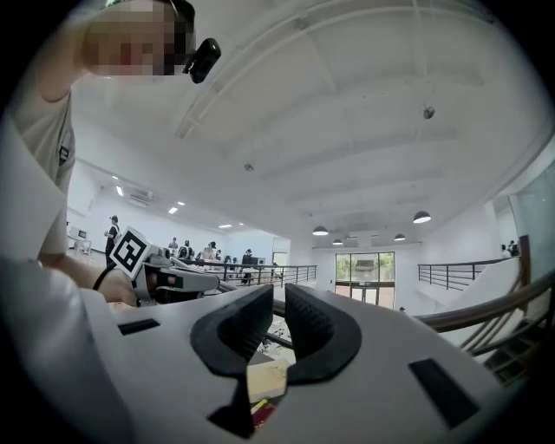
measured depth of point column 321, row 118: 2.24 meters
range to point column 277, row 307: 0.70 meters
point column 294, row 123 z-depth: 2.42 meters
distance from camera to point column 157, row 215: 6.20 meters
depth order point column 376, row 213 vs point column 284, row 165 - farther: point column 376, row 213
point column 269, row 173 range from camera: 4.20 meters
